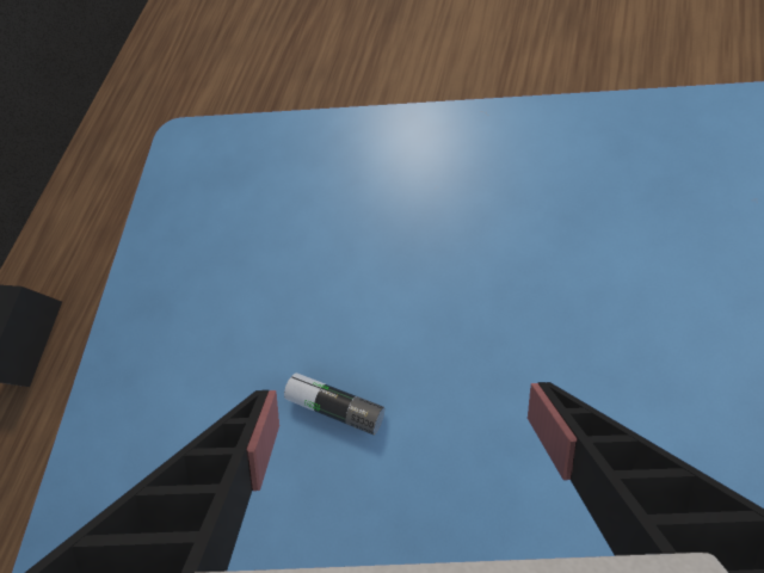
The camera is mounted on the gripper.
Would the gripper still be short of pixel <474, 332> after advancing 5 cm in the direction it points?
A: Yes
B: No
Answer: A
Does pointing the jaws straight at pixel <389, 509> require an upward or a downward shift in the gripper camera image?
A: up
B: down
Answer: B
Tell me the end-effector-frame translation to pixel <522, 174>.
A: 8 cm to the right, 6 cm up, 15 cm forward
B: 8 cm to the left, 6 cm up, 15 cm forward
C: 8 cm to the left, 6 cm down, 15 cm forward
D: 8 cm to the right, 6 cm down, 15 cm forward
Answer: A
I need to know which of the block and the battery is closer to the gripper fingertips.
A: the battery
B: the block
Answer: A
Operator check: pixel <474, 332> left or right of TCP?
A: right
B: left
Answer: A
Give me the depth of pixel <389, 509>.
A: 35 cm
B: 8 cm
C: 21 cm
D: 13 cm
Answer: C
